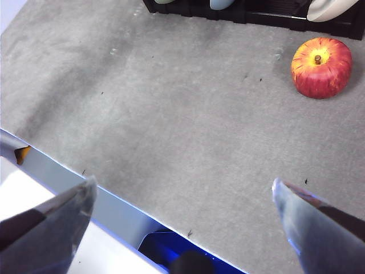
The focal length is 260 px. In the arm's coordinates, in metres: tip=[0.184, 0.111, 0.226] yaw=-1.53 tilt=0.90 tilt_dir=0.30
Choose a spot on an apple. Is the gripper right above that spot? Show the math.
Apple: at (320, 66)
Going straight down, the gripper lands at: (240, 236)
Offset right in the picture ≈ 0.119 m
Offset up in the picture ≈ 0.176 m
Picture right, in the arm's axes = (cos(yaw), sin(yaw)) = (cos(-1.53), sin(-1.53)) = (0.041, -0.999)
Picture up, in the arm's axes = (-sin(yaw), cos(yaw)) = (0.999, 0.041)
Move = offset right × picture right + offset up × picture up = 0.119 × (0.041, -0.999) + 0.176 × (0.999, 0.041) = (0.181, -0.112) m
Goal = tip + move = (0.184, 0.111) + (0.181, -0.112) = (0.365, -0.001) m
Length of the move = √(0.181² + (-0.112)²) = 0.213 m
Lined up (within 0.02 m)? 0.213 ≥ 0.02, so no
